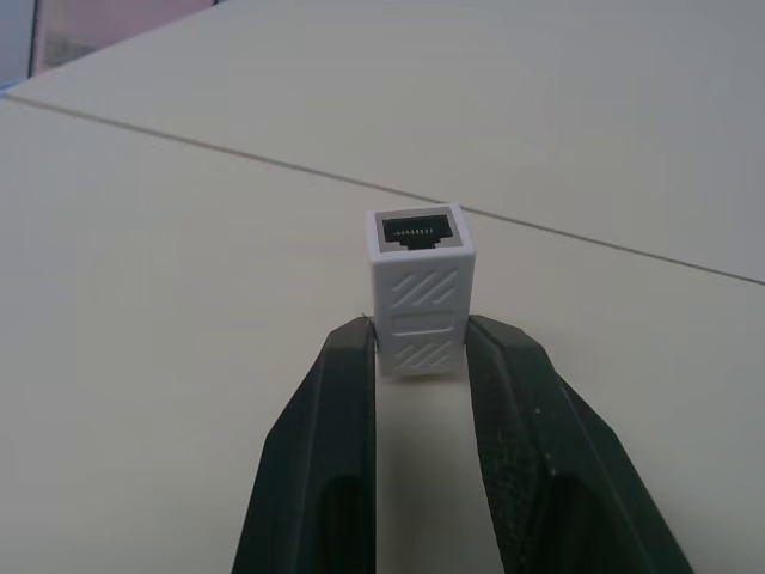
### How much jaw opening does the white coupler require? Roughly is fine.
19 mm.

### Compute the real length of the white coupler. Roughly is fine.
37 mm.

### how far away is the white coupler from the camera in this shot
Roughly is fine.
92 mm.

